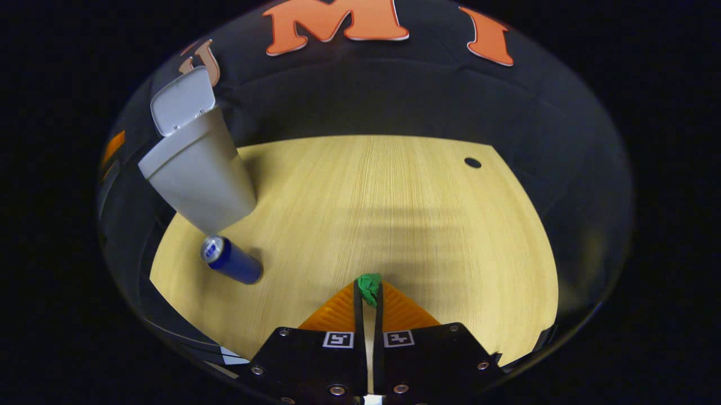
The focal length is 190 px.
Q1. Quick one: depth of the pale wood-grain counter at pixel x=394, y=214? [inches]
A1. Roughly 10.8 inches from the viewpoint.

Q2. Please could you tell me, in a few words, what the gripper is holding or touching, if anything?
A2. A small crumpled green item

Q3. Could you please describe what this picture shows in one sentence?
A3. A fisheye view from a gripper shows a pale wood-grain table with a grey bin whose lid is open, a blue can, and a small crumpled green item at the gripper's fingertips, with large orange letters on a dark background behind.

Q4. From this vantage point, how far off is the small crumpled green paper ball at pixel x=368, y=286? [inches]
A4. Maybe 5.2 inches.

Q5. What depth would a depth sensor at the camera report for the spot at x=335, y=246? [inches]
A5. It's 9.7 inches away.

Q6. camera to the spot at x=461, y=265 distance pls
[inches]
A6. Roughly 8.3 inches.

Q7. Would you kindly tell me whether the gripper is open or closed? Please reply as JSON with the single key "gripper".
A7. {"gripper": "closed"}

